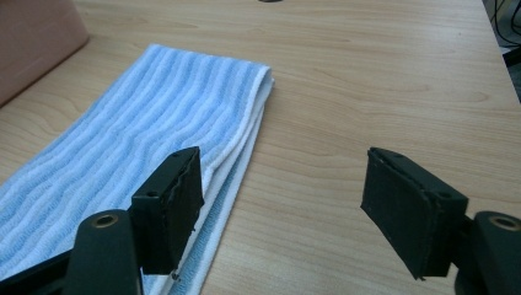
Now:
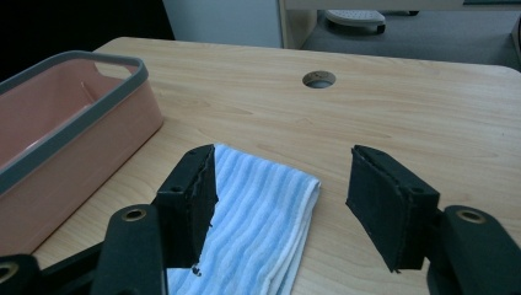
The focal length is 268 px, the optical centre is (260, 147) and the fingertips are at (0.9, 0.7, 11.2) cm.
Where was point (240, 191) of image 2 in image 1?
[180, 90]
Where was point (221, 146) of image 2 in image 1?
[156, 46]
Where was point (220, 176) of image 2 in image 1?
[155, 76]
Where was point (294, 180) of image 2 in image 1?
[242, 69]
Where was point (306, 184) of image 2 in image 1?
[256, 71]
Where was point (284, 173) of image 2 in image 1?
[231, 65]
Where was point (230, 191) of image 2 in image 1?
[168, 91]
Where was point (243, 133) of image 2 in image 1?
[187, 44]
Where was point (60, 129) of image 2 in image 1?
out of view
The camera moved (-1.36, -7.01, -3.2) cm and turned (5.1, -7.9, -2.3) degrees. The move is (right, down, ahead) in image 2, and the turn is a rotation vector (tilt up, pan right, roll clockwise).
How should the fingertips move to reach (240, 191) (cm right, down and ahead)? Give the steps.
Same point in image 1: (180, 90)
Lens distortion: small
Corrected for the turn = (180, 90) rotated by (-5.1, 7.9, 2.3) degrees = (222, 114)
Parallax in y = 114 - 191 = -77 px
Pixels from centre = 114 - 147 = -33 px
Depth = (focal length * move down - pixels from centre * move ahead) / parallax = (268 * (-7.01) - (-33) * (-3.2)) / (-77) = (-1878.68 - 105.6) / (-77) = -1984.28 / (-77) = 25.8 cm
Right of the camera = (x - centre x) * depth / focal length = (240 - 260) * 25.8 / 268 = -1.9 cm
Down from the camera = (y - centre y) * depth / focal length = (191 - 147) * 25.8 / 268 = 4.2 cm
Offset = (right, down, depth) - fingertips = (-1.9, 4.2, 25.8) - (0.9, 0.7, 11.2) = (-2.8, 3.5, 14.6) cm
Between the fingers? no
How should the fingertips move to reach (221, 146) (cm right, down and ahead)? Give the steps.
Same point in image 1: (156, 46)
Lens distortion: small
Corrected for the turn = (156, 46) rotated by (-5.1, 7.9, 2.3) degrees = (202, 73)
Parallax in y = 73 - 146 = -73 px
Pixels from centre = 73 - 147 = -74 px
Depth = (focal length * move down - pixels from centre * move ahead) / parallax = (268 * (-7.01) - (-74) * (-3.2)) / (-73) = (-1878.68 - 236.8) / (-73) = -2115.48 / (-73) = 29.0 cm
Right of the camera: about -4.1 cm
Down from the camera: about 0.0 cm
Offset = (right, down, depth) - fingertips = (-4.1, 0.0, 29.0) - (0.9, 0.7, 11.2) = (-5.0, -0.7, 17.8) cm
Between the fingers? no
